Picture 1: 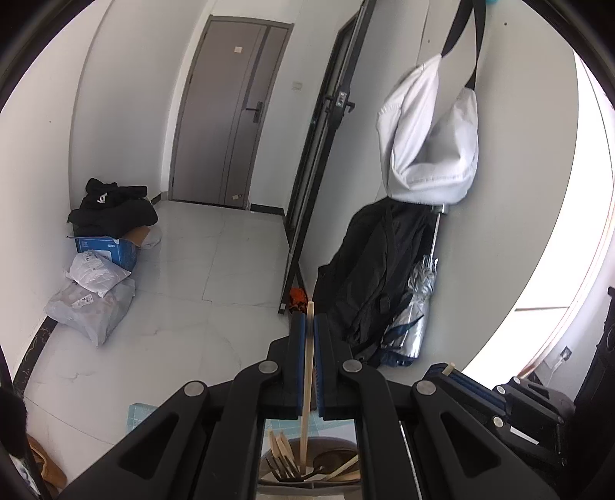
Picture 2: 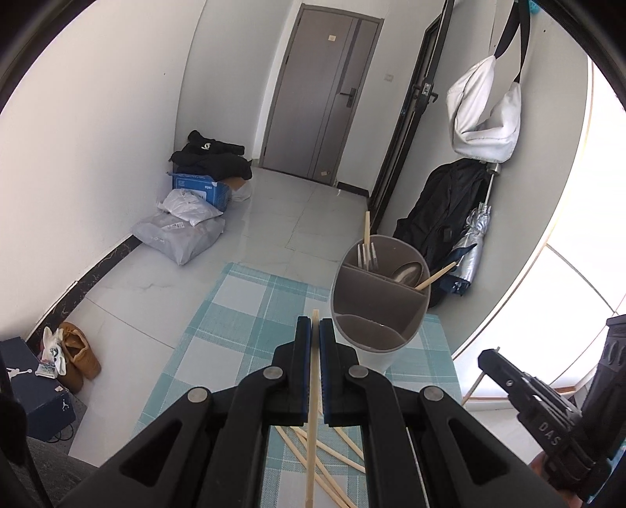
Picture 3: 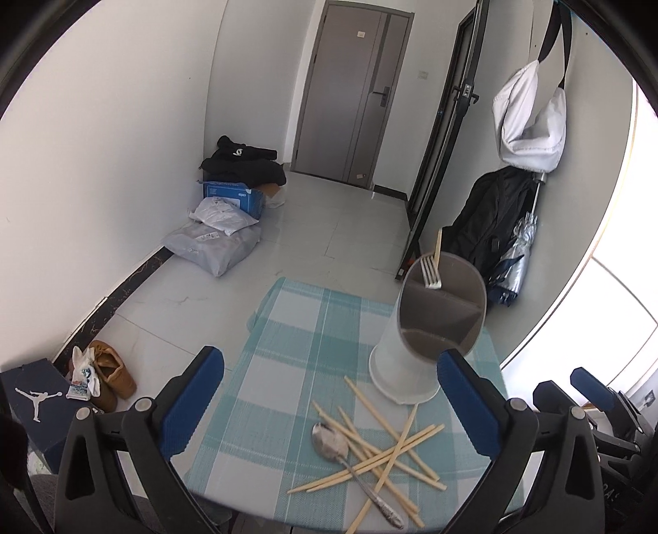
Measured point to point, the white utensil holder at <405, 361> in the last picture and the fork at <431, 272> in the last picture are 0.1 meters apart.
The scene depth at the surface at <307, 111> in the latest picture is 2.1 meters.
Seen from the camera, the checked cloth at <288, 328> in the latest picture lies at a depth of 0.4 meters.
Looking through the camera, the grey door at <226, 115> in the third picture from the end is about 1.8 meters away.
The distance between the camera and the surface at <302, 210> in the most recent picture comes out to 1.7 meters.
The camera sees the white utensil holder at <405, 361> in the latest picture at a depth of 0.3 meters.
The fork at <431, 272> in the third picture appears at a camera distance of 0.3 meters.
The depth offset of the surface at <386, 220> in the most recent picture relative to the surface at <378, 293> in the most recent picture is 0.7 meters.
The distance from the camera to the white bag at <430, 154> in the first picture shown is 0.3 meters.
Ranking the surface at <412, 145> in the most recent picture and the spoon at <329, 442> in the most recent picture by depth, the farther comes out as the surface at <412, 145> in the most recent picture.
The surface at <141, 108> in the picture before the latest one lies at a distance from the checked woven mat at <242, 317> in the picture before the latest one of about 1.0 meters.
